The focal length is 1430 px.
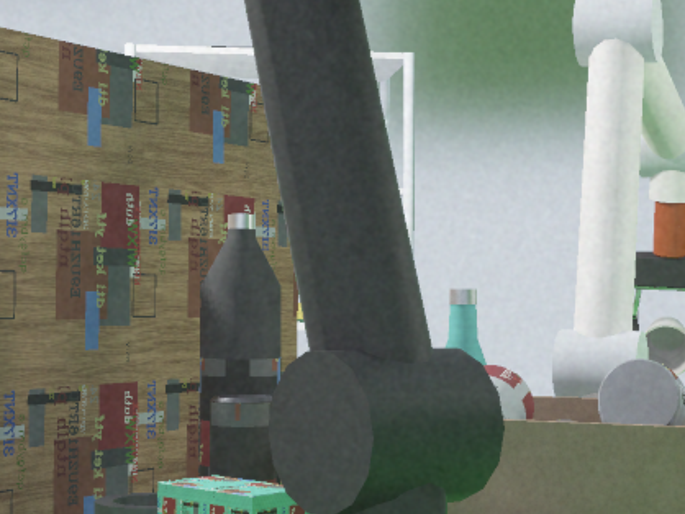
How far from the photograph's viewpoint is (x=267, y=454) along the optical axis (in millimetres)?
1408

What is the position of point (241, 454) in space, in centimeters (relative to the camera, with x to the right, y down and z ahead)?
(-9.8, 19.2, 139.5)

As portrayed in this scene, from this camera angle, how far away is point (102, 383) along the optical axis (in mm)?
1790

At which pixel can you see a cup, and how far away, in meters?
(671, 344), 1.998 meters

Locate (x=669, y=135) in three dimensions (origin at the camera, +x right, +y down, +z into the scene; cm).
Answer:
(41.4, -15.5, 180.9)

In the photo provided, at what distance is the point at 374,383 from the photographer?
2.810ft

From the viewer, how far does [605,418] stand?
1.319 m

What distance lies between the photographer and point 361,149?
3.036 ft

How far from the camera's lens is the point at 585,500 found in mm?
1158

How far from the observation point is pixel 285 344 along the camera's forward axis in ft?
6.989

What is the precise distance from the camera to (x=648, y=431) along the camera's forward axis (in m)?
1.140
